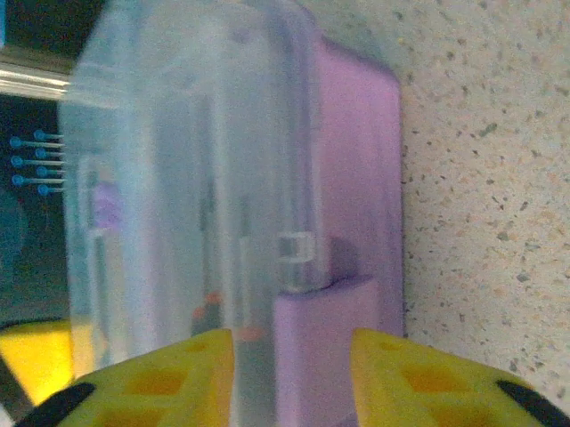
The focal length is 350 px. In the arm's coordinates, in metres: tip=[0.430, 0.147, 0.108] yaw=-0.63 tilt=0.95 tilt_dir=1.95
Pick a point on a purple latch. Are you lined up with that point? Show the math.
Purple latch: pixel (321, 329)
Spot straight below the gripper: (458, 291)
Gap right in the picture ≈ -0.012 m
Gap up in the picture ≈ -0.002 m
Picture right, in the arm's axes = (cos(yaw), sin(yaw)) = (cos(-0.63), sin(-0.63)) = (0.808, -0.589)
Picture up, in the arm's axes = (-sin(yaw), cos(yaw)) = (0.589, 0.808)
Move = gap right × picture right + gap up × picture up = -0.012 × (0.808, -0.589) + (-0.002) × (0.589, 0.808) = (-0.011, 0.005) m
New position = tip + move = (0.430, 0.147) + (-0.011, 0.005) = (0.419, 0.152) m
Length of the move = √((-0.011)² + 0.005²) = 0.012 m
Lined up (within 0.02 m)? 0.012 < 0.02, so yes
